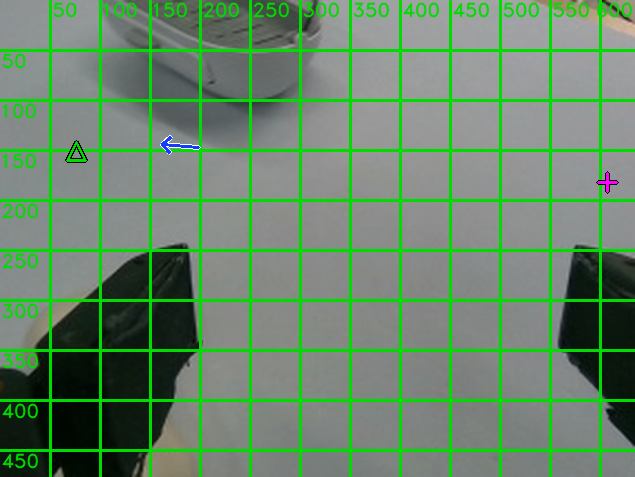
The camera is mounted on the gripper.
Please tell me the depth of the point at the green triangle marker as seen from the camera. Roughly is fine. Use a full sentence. The point at the green triangle marker has a depth from the camera of 265 mm.
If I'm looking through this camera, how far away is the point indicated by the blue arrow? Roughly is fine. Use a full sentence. The z-distance from the camera to the point indicated by the blue arrow is 270 mm.
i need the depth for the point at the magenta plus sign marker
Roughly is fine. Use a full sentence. From the lens, the point at the magenta plus sign marker is about 264 mm away.
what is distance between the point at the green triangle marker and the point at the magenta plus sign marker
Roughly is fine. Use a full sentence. In the real scene, the point at the green triangle marker and the point at the magenta plus sign marker are separated by 296 mm, point to point.
